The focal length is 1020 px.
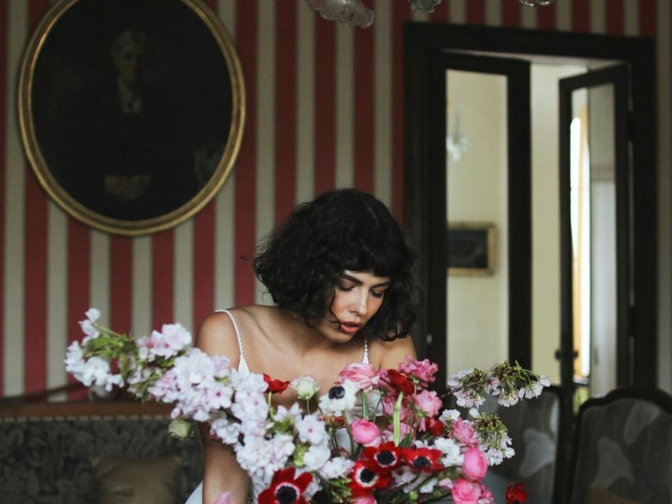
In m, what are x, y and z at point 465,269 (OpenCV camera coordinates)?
(0.97, 0.13, 7.59)

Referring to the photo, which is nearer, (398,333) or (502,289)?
(398,333)

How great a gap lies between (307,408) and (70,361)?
0.30 metres

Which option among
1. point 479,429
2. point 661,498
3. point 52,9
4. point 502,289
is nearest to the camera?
point 479,429

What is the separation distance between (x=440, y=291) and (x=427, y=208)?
40 cm

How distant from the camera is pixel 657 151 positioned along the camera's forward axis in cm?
506

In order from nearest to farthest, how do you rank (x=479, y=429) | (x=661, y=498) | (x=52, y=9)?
(x=479, y=429) → (x=661, y=498) → (x=52, y=9)

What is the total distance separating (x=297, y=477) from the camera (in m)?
1.19

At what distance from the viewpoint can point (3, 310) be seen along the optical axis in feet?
14.1

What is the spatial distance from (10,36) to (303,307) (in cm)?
303

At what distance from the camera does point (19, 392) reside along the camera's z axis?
4.29 meters

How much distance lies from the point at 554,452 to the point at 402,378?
232 cm

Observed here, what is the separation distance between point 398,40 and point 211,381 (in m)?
3.77

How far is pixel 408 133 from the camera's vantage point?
473 cm

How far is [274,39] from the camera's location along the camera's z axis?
460cm

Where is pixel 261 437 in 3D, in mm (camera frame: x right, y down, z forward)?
(-86, 214, 1176)

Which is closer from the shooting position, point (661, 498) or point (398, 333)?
point (398, 333)

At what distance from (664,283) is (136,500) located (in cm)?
282

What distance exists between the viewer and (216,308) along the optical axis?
4510 mm

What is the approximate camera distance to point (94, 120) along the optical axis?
4.36 metres

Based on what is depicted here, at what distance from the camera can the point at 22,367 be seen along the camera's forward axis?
430cm

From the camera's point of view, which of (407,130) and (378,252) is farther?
(407,130)

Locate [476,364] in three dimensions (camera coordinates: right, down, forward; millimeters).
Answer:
(1089, 872, 7852)
